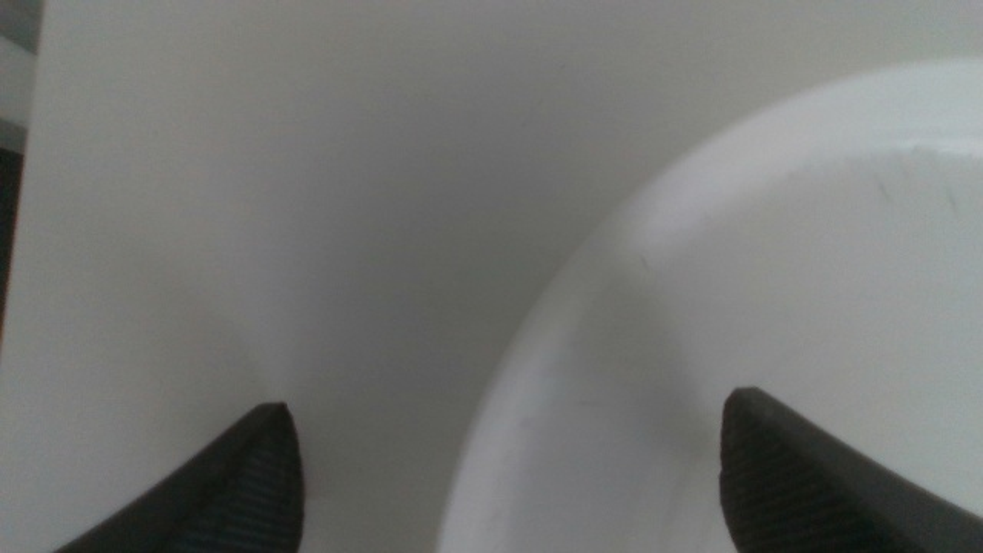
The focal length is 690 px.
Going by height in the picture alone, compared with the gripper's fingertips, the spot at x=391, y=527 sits lower.
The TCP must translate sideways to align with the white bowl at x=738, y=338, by 48 millimetres to the right.
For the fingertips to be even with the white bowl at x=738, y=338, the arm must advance 32 millimetres.
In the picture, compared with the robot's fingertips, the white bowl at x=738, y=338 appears higher.
